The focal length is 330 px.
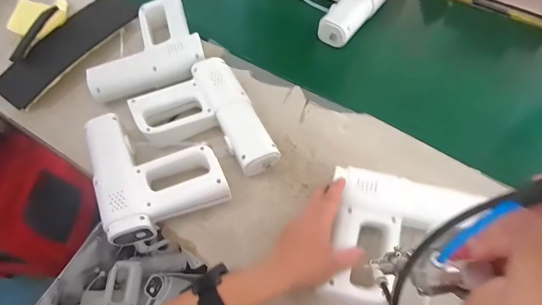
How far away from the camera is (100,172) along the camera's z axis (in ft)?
1.529

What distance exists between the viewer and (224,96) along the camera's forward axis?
534mm

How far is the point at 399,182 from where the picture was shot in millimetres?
486

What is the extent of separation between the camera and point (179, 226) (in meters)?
0.480

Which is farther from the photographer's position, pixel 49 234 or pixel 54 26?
pixel 49 234

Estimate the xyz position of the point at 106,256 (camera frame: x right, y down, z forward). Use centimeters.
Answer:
(-47.9, 30.2, 90.6)

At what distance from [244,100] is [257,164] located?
11.0 cm

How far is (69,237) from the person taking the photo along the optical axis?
1.021 meters

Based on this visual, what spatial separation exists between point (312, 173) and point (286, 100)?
0.147 meters

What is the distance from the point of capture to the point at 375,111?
884 mm

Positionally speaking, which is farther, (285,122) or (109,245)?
(109,245)

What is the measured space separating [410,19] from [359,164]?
48.1 cm

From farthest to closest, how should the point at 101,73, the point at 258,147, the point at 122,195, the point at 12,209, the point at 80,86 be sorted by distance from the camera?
the point at 12,209 → the point at 80,86 → the point at 101,73 → the point at 258,147 → the point at 122,195

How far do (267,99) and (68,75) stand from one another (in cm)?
38.0

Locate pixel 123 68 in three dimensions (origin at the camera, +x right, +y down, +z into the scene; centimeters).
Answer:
(-25.7, -14.6, 56.1)

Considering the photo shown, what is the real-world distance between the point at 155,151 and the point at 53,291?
0.509m

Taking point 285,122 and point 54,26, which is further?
point 54,26

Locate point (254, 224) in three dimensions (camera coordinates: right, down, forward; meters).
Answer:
(-0.026, 0.110, 0.492)

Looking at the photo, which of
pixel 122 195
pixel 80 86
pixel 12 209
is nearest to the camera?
pixel 122 195

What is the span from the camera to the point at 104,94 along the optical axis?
1.833ft

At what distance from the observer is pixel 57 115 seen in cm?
61.7

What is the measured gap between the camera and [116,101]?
583mm

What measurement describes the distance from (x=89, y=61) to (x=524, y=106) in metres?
1.019
